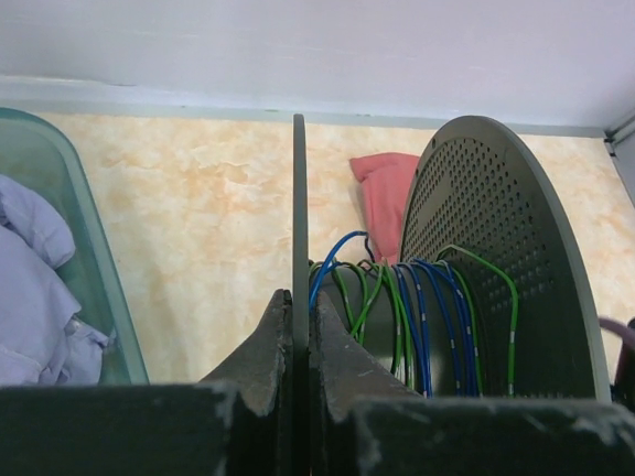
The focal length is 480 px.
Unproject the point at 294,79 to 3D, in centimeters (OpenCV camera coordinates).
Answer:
(-3.0, -20.7, 62.4)

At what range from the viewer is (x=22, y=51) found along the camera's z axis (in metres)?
0.507

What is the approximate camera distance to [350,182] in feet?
2.047

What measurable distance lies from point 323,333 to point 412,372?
5.9 centimetres

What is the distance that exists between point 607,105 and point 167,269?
75.8 cm

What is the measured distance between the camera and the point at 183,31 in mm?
524

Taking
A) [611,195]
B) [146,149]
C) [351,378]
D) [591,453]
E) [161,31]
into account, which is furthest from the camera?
[611,195]

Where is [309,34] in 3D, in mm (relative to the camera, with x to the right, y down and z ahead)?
(-10, -239, 559)

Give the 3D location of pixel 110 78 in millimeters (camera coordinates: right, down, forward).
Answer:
(-250, -193, 567)

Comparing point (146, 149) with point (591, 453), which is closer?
point (591, 453)

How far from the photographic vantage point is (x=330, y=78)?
0.632 m

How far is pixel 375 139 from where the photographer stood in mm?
670

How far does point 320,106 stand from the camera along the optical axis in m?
0.676

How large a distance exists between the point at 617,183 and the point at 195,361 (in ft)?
2.372

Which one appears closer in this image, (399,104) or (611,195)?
(399,104)

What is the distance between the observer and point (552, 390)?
125 mm

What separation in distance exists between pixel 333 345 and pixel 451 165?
115mm

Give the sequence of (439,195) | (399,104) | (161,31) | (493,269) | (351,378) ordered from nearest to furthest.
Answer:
1. (351,378)
2. (493,269)
3. (439,195)
4. (161,31)
5. (399,104)

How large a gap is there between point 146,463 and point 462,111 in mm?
784

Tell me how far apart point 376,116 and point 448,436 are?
697 mm

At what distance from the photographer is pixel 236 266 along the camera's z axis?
1.732 feet

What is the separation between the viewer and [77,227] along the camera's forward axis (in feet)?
1.420

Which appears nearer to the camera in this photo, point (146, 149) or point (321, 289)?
point (321, 289)
